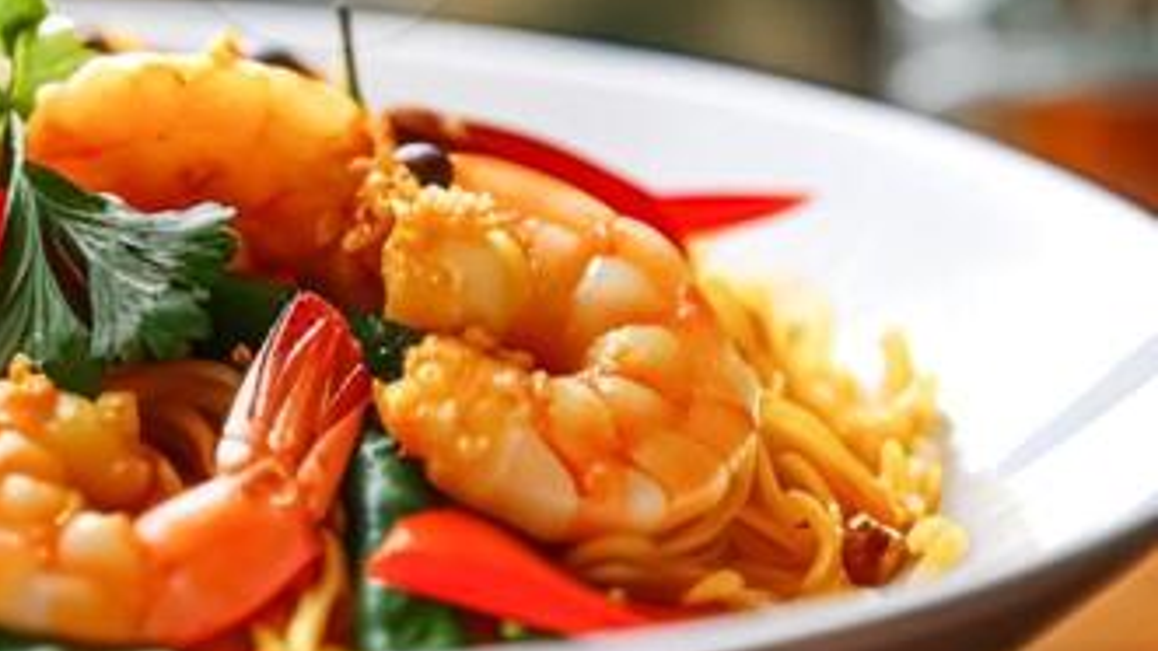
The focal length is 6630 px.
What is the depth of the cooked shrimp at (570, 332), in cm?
79.7
